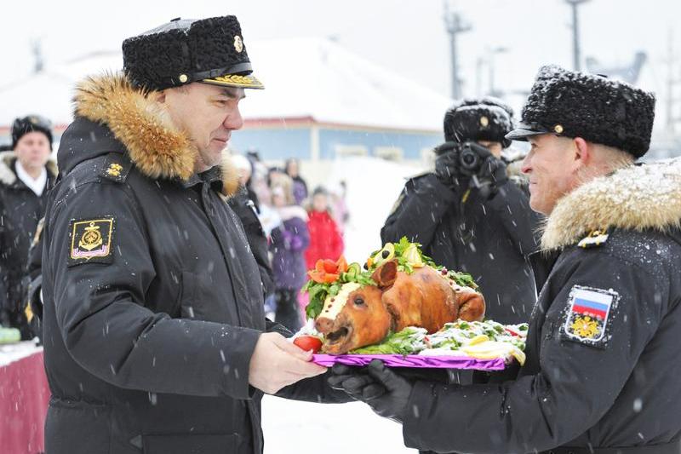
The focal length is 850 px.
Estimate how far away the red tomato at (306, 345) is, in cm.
235.9
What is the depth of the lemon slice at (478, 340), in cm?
242.6
